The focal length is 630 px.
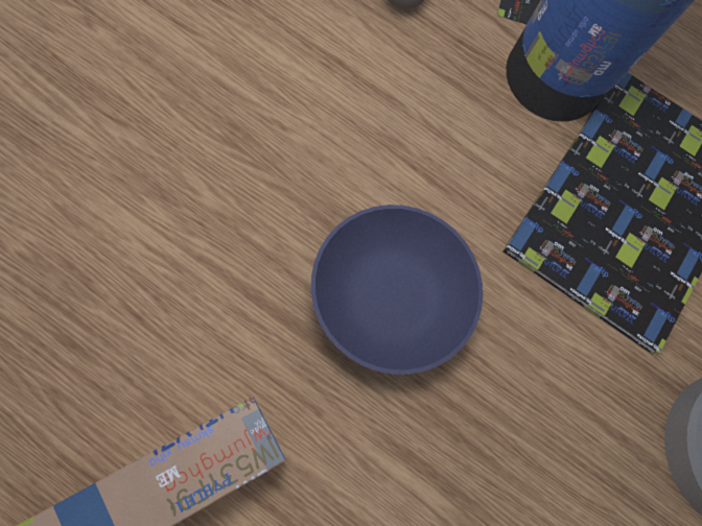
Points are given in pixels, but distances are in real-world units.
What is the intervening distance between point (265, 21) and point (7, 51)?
204mm

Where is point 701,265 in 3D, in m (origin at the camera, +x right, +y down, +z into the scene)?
(0.281, 0.002, 0.506)

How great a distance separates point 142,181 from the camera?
0.483 meters

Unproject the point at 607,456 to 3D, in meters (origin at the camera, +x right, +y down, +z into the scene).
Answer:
(0.188, 0.142, 0.464)

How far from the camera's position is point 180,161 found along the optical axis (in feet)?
1.609

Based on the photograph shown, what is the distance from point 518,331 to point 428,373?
0.078 meters

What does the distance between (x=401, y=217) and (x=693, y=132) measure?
27.6 cm

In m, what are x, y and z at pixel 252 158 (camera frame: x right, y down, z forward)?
(-0.077, -0.082, 0.498)

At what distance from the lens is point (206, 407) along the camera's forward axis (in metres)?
0.442

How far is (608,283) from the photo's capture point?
493 mm

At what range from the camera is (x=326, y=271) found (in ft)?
1.504

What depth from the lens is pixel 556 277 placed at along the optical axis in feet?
1.605

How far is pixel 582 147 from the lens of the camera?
524mm

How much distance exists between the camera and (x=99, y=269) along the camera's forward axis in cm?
46.0

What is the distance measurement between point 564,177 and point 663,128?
0.349 feet

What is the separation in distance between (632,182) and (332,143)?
0.816 feet

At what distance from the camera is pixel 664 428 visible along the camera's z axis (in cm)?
47.5

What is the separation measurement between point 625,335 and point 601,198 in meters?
0.111
